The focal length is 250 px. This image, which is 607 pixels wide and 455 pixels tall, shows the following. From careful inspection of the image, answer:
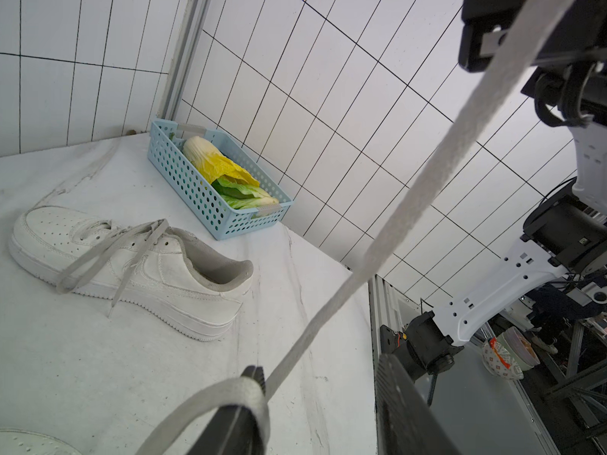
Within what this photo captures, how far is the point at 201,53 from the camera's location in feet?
1.990

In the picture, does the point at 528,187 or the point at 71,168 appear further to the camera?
the point at 528,187

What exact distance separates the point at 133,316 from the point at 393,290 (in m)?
0.648

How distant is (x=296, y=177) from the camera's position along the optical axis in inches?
27.04

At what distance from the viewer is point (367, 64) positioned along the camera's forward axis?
54.8 cm

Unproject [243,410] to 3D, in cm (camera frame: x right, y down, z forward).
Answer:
(-1.6, 4.7, 7.0)

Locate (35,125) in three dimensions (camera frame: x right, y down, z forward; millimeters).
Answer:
(-431, -153, 416)

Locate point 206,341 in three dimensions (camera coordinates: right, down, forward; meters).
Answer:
(-0.135, 0.150, 0.357)

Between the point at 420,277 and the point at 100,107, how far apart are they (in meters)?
0.849

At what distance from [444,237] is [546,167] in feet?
0.825

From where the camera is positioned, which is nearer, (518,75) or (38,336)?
(518,75)

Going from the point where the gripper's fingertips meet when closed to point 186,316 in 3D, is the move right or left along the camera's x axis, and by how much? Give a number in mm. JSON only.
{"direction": "left", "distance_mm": 148}

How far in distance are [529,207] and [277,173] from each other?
620mm

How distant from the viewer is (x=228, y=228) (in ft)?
1.600

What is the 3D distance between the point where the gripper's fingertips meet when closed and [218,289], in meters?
0.238

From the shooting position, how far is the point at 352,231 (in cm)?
72.2

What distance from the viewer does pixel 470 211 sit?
0.633 meters

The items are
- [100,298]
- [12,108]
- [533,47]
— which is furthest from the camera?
[12,108]

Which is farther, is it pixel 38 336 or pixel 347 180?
pixel 347 180

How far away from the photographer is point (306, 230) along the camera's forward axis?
75.0 centimetres

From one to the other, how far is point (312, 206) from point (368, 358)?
0.378 m

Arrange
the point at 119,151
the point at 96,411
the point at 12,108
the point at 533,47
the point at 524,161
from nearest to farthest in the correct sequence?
1. the point at 533,47
2. the point at 96,411
3. the point at 12,108
4. the point at 119,151
5. the point at 524,161

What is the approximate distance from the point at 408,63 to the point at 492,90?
1.898 ft

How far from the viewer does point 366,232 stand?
714 millimetres

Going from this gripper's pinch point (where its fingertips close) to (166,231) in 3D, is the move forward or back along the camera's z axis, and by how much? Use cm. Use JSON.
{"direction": "forward", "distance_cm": 21.3}

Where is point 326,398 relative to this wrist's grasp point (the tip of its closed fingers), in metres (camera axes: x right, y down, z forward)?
(0.036, 0.201, 0.304)

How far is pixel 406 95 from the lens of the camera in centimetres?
55.8
